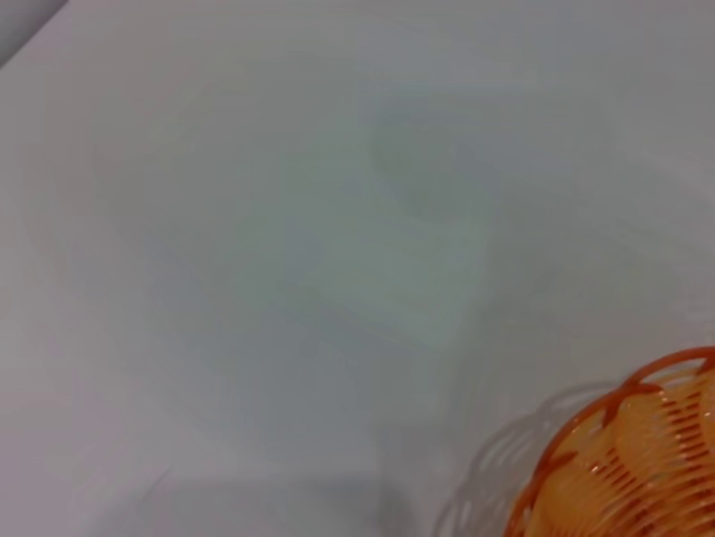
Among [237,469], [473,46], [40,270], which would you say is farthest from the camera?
[473,46]

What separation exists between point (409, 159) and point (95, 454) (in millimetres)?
170

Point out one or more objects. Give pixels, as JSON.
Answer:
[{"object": "basket", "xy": [637, 470]}]

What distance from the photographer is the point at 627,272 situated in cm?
26.6

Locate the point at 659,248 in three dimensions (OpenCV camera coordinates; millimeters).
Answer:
(122, -9, 270)

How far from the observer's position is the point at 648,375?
9.42 inches

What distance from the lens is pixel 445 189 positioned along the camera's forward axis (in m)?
0.287

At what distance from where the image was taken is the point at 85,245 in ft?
0.927

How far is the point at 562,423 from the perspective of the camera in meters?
0.240

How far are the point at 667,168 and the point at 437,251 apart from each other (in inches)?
4.11

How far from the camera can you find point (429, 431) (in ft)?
0.791

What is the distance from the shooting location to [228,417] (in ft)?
0.808

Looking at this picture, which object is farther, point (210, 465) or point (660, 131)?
point (660, 131)

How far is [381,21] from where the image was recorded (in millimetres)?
333

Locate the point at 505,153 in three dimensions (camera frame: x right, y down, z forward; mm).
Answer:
(67, -51, 294)

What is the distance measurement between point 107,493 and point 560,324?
0.567 feet

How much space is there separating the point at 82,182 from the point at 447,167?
0.518ft
